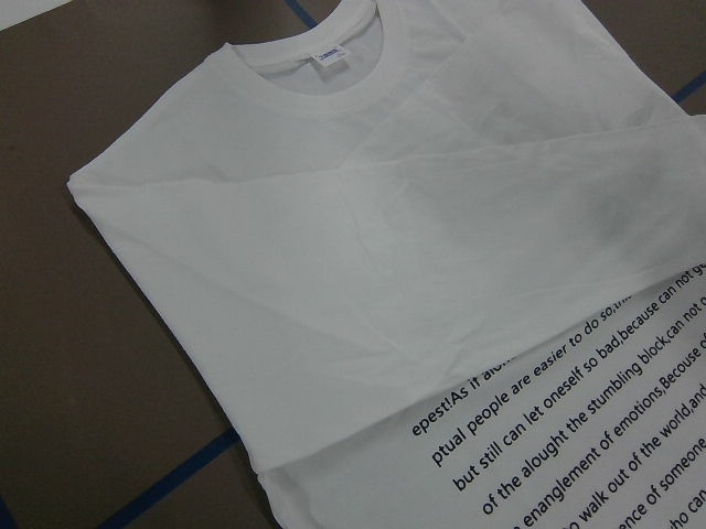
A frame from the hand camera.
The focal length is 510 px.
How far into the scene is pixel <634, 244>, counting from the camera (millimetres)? 422 millimetres.
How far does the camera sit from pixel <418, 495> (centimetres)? 33.8 centimetres.
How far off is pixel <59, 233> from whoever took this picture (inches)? 14.9 inches.
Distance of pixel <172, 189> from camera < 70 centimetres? Yes.
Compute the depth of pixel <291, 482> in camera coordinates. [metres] 0.332 metres.
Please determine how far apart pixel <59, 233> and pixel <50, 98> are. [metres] 0.125 metres.
